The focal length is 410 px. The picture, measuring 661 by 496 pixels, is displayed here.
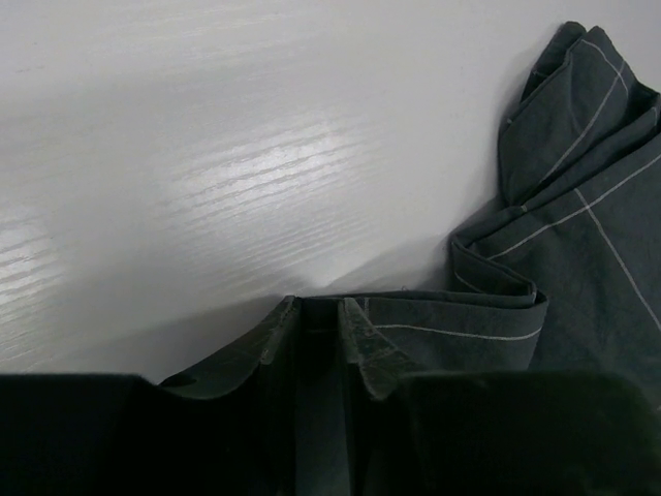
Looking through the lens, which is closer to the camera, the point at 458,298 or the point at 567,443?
the point at 567,443

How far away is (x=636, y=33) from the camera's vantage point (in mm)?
240

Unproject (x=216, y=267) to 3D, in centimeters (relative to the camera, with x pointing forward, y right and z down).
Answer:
(12.8, -3.7, 0.4)

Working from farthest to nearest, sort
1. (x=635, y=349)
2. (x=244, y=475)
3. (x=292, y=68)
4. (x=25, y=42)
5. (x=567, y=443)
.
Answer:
(x=635, y=349) → (x=292, y=68) → (x=25, y=42) → (x=244, y=475) → (x=567, y=443)

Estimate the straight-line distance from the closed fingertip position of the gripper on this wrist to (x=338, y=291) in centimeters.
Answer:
0.8

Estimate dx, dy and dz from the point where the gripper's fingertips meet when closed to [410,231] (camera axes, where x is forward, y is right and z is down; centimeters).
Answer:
(1.7, 3.7, -2.5)

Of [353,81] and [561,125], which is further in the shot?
[561,125]

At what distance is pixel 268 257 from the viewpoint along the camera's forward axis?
13.6 centimetres

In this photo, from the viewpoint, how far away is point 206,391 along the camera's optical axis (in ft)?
0.206

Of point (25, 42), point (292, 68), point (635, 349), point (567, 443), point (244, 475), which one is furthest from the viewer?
point (635, 349)

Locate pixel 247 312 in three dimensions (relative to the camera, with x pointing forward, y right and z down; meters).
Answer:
(0.134, -0.029, 0.019)

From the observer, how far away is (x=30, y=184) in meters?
0.102

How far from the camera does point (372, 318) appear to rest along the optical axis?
14.3 cm

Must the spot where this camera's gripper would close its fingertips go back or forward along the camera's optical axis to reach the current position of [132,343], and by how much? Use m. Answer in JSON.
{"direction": "back", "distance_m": 0.032}

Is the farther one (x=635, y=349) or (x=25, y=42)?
(x=635, y=349)

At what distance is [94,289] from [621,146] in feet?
0.719

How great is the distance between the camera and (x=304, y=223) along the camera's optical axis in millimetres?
142

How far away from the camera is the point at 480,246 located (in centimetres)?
17.7

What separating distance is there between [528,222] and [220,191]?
13.0 cm

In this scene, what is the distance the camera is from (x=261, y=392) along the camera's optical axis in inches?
2.98

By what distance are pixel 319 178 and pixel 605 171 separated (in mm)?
128

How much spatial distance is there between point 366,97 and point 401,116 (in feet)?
0.057

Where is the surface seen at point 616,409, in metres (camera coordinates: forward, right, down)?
(0.032, 0.023, 0.013)

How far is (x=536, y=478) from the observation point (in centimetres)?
2.9

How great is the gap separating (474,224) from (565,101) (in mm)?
71

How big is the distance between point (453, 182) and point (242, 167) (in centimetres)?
9.4

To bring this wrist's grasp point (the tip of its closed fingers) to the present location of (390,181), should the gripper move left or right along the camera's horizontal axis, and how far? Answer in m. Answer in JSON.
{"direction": "right", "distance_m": 0.028}
